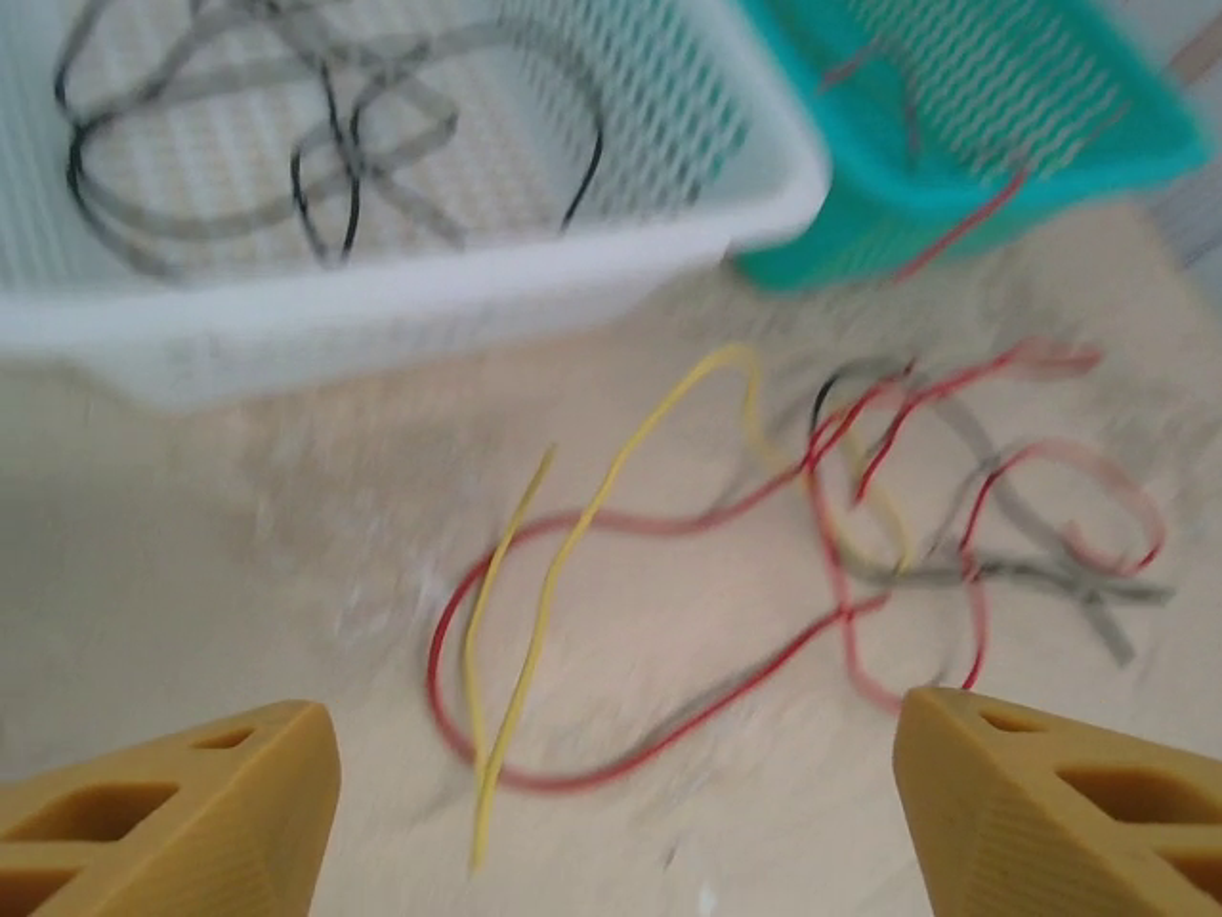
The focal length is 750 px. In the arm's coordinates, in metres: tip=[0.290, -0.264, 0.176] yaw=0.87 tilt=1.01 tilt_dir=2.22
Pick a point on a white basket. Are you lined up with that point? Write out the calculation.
White basket: pixel (715, 167)
Spot straight below the gripper: (430, 812)
Gap right in the picture ≈ 0.068 m
Gap up in the picture ≈ 0.217 m
Picture right, in the arm's axes = (cos(yaw), sin(yaw)) = (cos(0.87), sin(0.87)) = (0.645, 0.764)
Picture up, in the arm's axes = (-sin(yaw), cos(yaw)) = (-0.764, 0.645)
Move = gap right × picture right + gap up × picture up = 0.068 × (0.645, 0.764) + 0.217 × (-0.764, 0.645) = (-0.122, 0.192) m
New position = tip + move = (0.290, -0.264) + (-0.122, 0.192) = (0.168, -0.072) m
Distance to move = √((-0.122)² + 0.192²) = 0.227 m
Lined up (within 0.02 m)? 0.227 ≥ 0.02, so no
